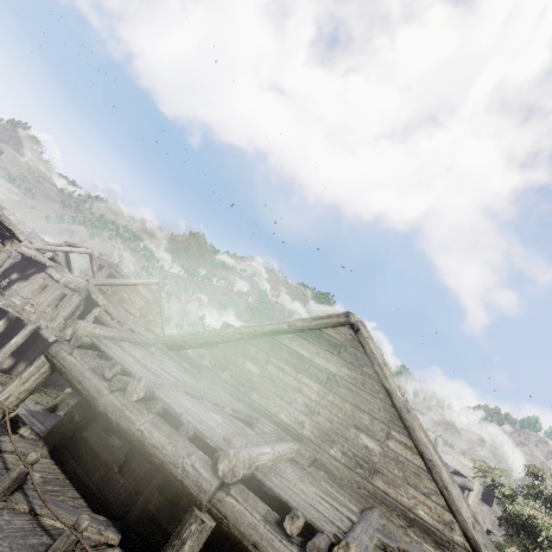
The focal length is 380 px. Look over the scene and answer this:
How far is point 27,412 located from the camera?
10172mm

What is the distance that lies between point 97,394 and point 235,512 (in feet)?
10.4

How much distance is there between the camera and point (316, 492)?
6373 mm

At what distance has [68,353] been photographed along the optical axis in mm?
7587

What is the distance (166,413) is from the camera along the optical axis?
6.97 metres

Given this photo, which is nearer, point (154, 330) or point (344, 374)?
point (344, 374)

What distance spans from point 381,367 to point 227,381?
3.56m

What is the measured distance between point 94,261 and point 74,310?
11.7m

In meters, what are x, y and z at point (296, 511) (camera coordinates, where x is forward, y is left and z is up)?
(5.55, -0.28, -3.25)

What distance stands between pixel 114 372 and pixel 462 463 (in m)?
25.1

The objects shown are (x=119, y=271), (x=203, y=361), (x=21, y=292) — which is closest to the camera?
(x=203, y=361)

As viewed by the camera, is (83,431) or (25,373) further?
(83,431)

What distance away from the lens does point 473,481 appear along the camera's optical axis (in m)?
23.2

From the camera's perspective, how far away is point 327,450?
7835 mm

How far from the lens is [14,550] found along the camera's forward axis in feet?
18.4

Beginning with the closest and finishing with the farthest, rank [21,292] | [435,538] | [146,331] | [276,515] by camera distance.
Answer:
[276,515], [435,538], [21,292], [146,331]

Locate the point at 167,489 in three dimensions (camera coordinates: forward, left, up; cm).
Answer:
(783, 212, -418)

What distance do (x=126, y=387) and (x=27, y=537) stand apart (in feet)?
7.72

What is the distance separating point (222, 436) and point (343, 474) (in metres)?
2.66

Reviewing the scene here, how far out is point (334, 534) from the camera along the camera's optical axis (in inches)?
209

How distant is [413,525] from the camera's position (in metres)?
6.87

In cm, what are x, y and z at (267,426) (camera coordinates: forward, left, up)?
(802, 17, -307)

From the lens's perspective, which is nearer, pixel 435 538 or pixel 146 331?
pixel 435 538
